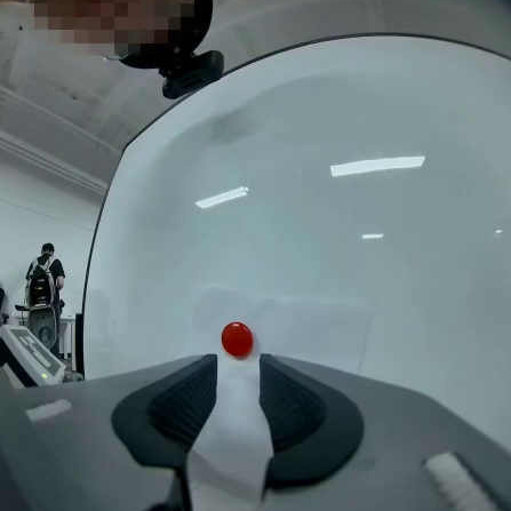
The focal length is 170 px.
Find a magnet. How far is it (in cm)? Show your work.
Location: (237, 338)
Edges: (237, 321), (237, 358)
Size in the image = 358 - 321 = 37 px
Physical size ~ 3.1 cm
Distance = focal length * physical size / size in the image = 170 * 3.1 / 37 = 14.2 cm
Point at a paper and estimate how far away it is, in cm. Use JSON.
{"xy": [312, 321], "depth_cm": 11.8}
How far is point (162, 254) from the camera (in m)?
0.22
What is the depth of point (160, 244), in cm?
22.4
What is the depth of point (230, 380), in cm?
13.9
